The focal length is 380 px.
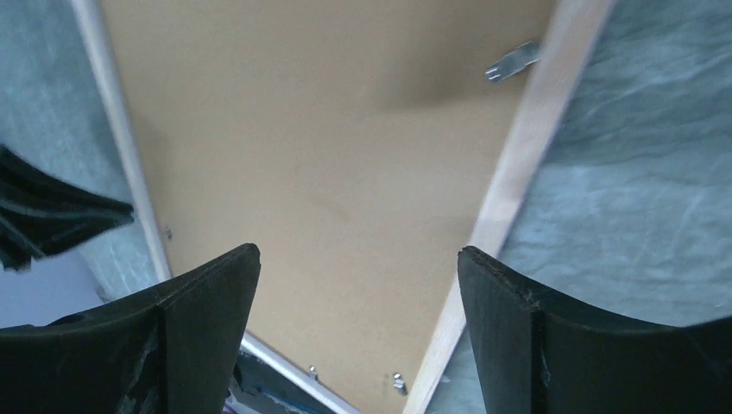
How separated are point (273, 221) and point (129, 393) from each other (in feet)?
0.79

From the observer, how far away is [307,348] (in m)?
0.38

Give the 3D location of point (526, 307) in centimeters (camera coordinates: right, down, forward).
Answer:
(3.4, 2.3, 8.3)

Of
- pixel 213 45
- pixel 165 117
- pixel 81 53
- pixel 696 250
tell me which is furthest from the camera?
pixel 81 53

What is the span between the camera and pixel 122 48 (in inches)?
11.97

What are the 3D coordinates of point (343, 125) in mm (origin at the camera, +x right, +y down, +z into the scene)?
(-17, -48, 224)

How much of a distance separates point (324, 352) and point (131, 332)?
1.030 feet

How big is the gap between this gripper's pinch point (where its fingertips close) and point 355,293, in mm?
153

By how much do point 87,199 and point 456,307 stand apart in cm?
36.7

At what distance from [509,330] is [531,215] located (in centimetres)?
10.9

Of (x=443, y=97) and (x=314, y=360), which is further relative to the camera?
(x=314, y=360)

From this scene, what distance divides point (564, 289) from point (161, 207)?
1.271 feet

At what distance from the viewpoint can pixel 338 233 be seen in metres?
0.27

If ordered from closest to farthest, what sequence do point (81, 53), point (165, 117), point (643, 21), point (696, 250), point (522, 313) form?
1. point (522, 313)
2. point (643, 21)
3. point (696, 250)
4. point (165, 117)
5. point (81, 53)

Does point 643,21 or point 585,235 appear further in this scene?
point 585,235

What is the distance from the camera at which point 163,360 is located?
0.266ft

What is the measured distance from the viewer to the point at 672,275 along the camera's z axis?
0.17m

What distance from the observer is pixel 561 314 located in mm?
77

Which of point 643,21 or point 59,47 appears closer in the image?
point 643,21

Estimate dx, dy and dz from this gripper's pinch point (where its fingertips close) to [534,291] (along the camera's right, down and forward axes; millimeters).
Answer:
(46, 3, -56)

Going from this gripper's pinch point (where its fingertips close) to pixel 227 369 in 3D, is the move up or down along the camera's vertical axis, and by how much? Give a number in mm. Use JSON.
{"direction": "down", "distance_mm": 33}

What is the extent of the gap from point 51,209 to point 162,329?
0.35 meters

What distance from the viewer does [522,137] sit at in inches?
6.82

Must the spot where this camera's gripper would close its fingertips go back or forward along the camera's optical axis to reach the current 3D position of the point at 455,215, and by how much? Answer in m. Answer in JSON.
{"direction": "forward", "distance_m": 0.063}

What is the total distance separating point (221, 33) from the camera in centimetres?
24.0

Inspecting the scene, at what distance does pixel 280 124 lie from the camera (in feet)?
0.82

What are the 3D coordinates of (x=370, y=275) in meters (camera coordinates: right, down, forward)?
(-0.002, 0.051, 0.274)
